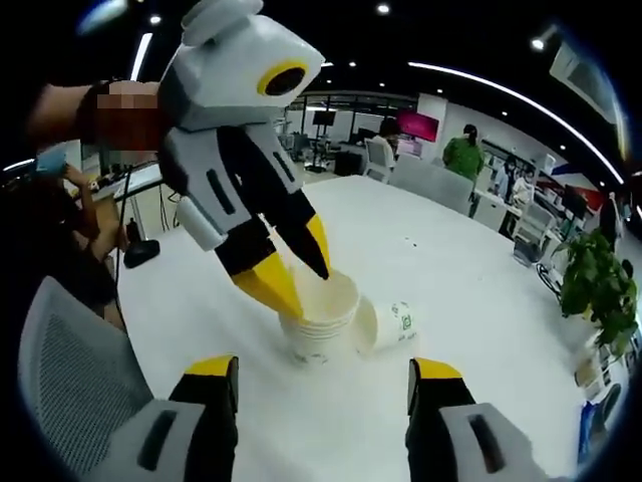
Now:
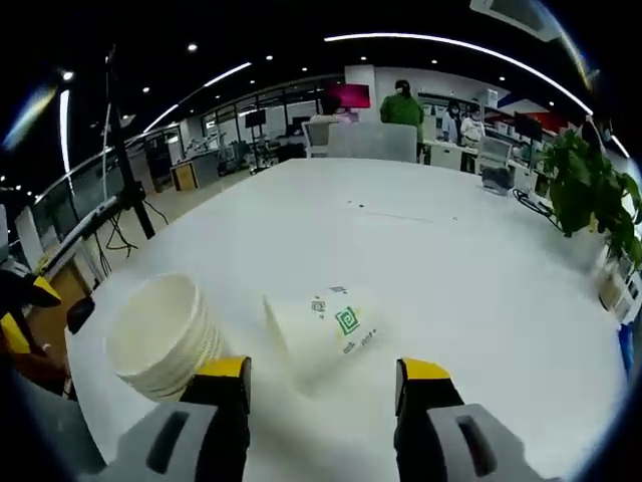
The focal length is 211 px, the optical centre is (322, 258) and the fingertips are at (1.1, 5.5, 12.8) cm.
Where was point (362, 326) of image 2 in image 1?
[411, 328]
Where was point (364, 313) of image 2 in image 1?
[415, 322]
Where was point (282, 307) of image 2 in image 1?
[375, 303]
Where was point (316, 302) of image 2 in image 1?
[394, 307]
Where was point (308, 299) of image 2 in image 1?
[390, 304]
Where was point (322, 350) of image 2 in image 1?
[390, 335]
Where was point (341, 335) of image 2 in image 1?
[401, 329]
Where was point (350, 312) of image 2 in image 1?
[409, 318]
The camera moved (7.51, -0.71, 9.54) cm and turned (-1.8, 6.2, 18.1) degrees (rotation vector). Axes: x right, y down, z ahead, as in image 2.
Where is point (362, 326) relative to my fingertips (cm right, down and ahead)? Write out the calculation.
In image 1: (411, 328)
Lens distortion: too large to triangulate
Depth by eye ≈ 15.0 cm
Right of the camera ≈ 3.0 cm
Down from the camera ≈ 5.1 cm
From the fingertips = (right, down, depth) - fingertips = (3.0, 5.1, 15.0) - (1.1, 5.5, 12.8) = (1.9, -0.4, 2.2) cm
Between the fingers? no
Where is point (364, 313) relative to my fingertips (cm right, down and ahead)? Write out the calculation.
In image 1: (415, 322)
Lens distortion: too large to triangulate
Depth by eye ≈ 15.4 cm
Right of the camera ≈ 3.2 cm
Down from the camera ≈ 4.2 cm
From the fingertips = (right, down, depth) - fingertips = (3.2, 4.2, 15.4) - (1.1, 5.5, 12.8) = (2.1, -1.3, 2.6) cm
Between the fingers? no
